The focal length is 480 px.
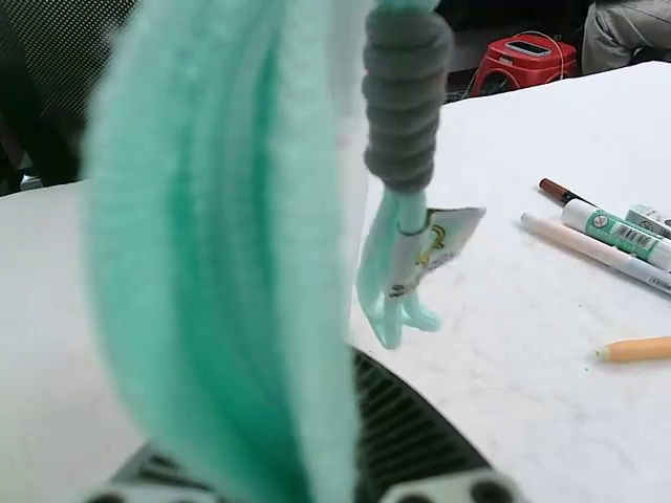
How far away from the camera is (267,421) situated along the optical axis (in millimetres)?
121

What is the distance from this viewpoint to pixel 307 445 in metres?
0.117

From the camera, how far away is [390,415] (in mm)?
128

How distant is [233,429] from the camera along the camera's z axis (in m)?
0.121

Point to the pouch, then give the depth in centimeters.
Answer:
(211, 263), 12.6 centimeters

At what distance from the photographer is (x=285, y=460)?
0.119 m

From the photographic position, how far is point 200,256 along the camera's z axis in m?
0.126

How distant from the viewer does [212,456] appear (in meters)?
0.118
